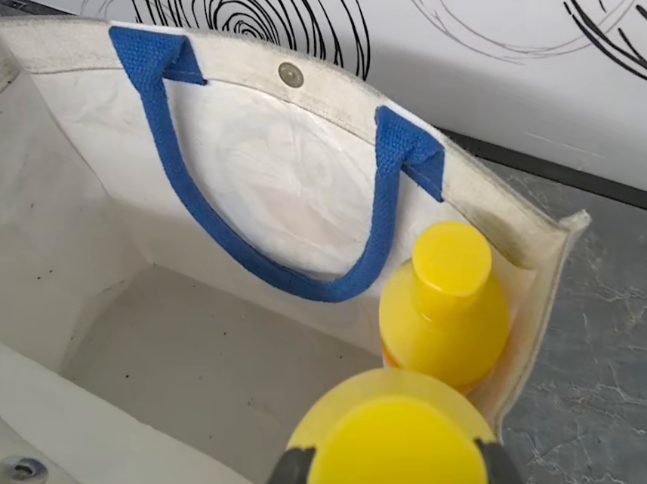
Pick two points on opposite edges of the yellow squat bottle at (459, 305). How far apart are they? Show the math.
Real size ≈ 5.0 cm
Edge pixels: (388, 281), (509, 323)
Size in pixels = √((509 - 388)² + (323 - 281)²) = 128 px
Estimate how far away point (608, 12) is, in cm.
40.3
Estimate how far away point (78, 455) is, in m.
0.17
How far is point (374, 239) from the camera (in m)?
0.27
